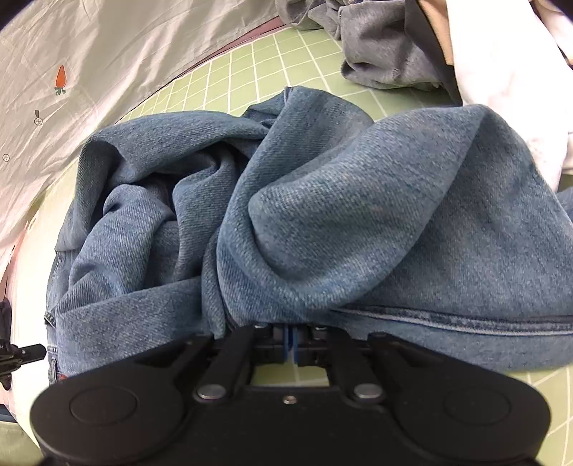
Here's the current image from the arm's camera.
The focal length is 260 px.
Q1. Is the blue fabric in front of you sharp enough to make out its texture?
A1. Yes, its weave is visible

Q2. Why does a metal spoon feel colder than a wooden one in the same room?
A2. Metal conducts heat away from your skin faster than wood does.

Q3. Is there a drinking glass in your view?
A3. No, none is visible

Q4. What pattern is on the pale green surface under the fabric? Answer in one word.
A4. Grid

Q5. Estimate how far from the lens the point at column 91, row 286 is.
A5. 110 mm

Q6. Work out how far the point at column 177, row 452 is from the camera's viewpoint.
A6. 33 mm

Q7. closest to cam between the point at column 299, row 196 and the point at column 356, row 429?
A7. the point at column 356, row 429

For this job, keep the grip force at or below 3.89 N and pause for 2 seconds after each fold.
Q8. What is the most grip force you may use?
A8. 3.89 N

